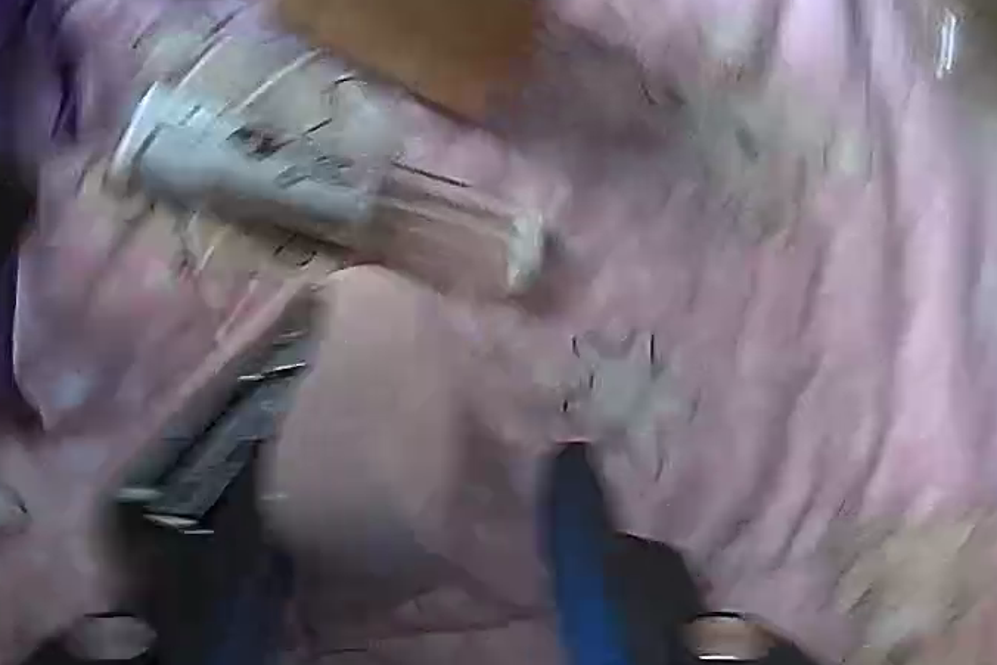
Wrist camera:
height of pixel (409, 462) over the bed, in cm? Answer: Approx. 3.7 centimetres
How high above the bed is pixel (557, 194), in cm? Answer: Approx. 0.0 centimetres
